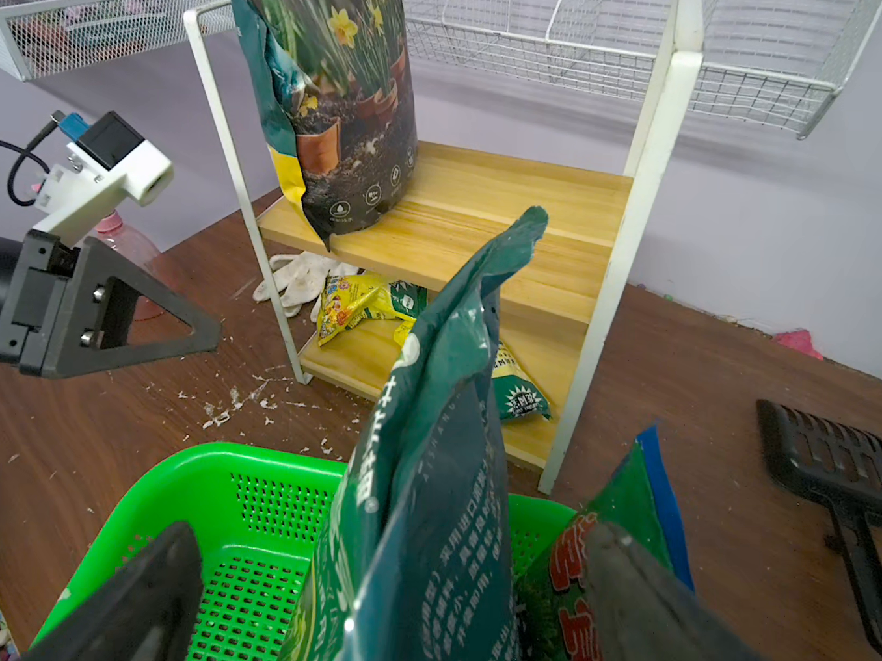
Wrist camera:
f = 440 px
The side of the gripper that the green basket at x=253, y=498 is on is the left.
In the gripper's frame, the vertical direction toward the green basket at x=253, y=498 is down.
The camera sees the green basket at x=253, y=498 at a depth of 36.5cm.
